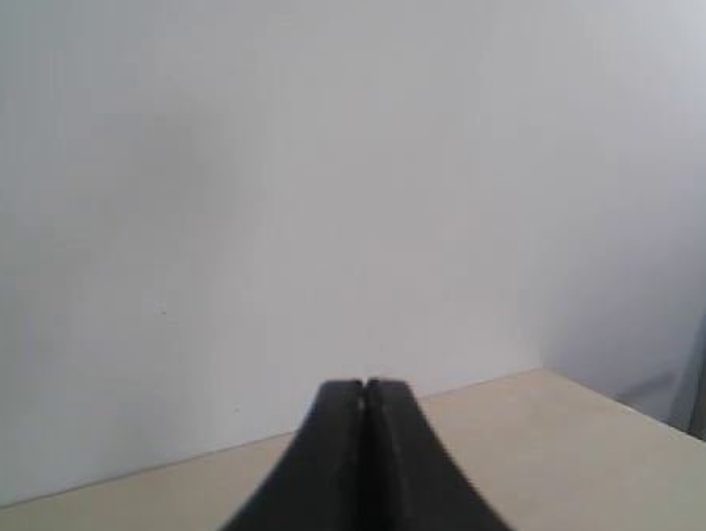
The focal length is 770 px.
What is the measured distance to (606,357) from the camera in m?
1.30

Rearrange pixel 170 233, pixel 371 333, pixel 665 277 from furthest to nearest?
pixel 665 277 → pixel 371 333 → pixel 170 233

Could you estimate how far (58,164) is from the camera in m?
0.65

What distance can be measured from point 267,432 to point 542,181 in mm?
504

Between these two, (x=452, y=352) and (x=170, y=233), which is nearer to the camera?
(x=170, y=233)

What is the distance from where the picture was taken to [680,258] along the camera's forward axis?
1363 mm

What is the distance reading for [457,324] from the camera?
1035 mm

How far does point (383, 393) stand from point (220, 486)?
2.334ft

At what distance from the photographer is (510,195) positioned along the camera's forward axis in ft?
3.38

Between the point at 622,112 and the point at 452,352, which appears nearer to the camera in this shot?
the point at 452,352

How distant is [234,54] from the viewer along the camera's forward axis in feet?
2.37

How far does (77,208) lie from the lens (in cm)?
67.4

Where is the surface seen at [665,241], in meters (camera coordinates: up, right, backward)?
(0.042, 0.533, -1.315)

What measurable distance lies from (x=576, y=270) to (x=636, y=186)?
175mm

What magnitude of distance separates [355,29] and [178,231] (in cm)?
28.0

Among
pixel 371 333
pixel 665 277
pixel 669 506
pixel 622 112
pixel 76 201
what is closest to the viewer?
pixel 76 201

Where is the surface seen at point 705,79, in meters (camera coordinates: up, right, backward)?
(0.304, 0.575, -1.251)

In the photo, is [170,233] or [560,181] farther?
[560,181]

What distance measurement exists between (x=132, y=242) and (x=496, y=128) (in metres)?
0.49

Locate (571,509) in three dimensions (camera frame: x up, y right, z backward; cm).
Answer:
(-25.0, 22.5, -80.8)

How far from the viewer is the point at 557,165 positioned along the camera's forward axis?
1073 mm

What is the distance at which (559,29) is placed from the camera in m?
0.99

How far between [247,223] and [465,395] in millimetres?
434
